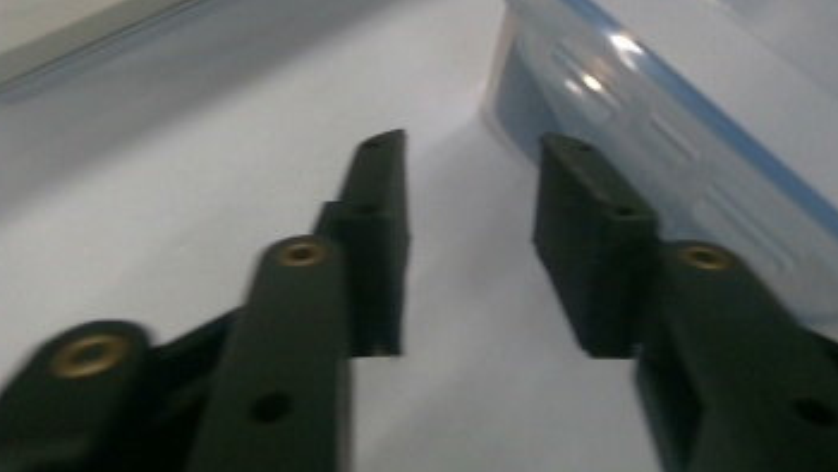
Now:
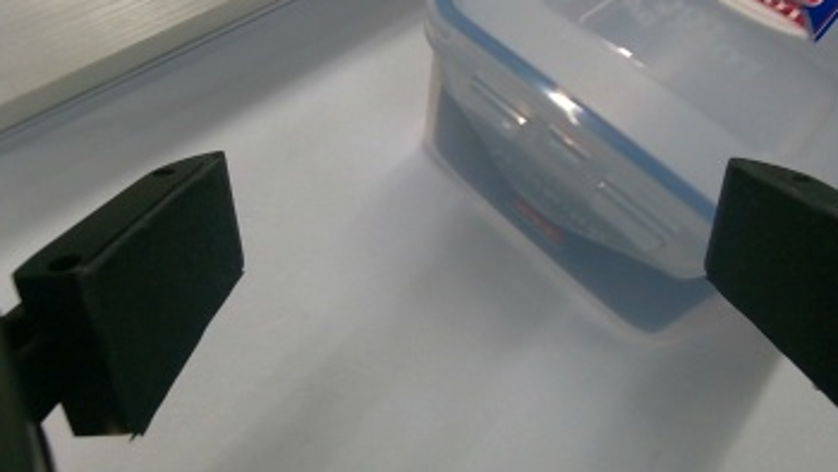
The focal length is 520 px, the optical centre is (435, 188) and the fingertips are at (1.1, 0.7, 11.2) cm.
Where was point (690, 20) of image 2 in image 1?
out of view
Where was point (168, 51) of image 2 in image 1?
out of view
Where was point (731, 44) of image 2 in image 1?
out of view
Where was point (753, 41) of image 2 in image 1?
out of view
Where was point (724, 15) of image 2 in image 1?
out of view
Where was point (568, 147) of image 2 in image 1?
[672, 141]
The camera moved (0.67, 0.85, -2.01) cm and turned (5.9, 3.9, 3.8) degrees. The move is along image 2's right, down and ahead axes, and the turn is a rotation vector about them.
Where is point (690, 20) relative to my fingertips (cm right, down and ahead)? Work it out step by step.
Same point in image 1: out of view, so can't triangulate
Depth by eye ~ 14.5 cm
Right of the camera = (x - centre x) * depth / focal length = (690 - 435) * 14.5 / 520 = 7.1 cm
Down from the camera = (y - centre y) * depth / focal length = (20 - 188) * 14.5 / 520 = -4.7 cm
Offset = (right, down, depth) - fingertips = (7.1, -4.7, 14.5) - (1.1, 0.7, 11.2) = (6.0, -5.4, 3.3) cm
Between the fingers? no
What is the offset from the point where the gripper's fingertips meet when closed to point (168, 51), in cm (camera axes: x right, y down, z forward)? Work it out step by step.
Same point in image 1: out of view, so can't triangulate
Depth by eye ~ 20.0 cm
Right of the camera = (x - centre x) * depth / focal length = (168 - 435) * 20.0 / 520 = -10.3 cm
Down from the camera = (y - centre y) * depth / focal length = (51 - 188) * 20.0 / 520 = -5.3 cm
Offset = (right, down, depth) - fingertips = (-10.3, -5.3, 20.0) - (1.1, 0.7, 11.2) = (-11.4, -6.0, 8.8) cm
Between the fingers? no
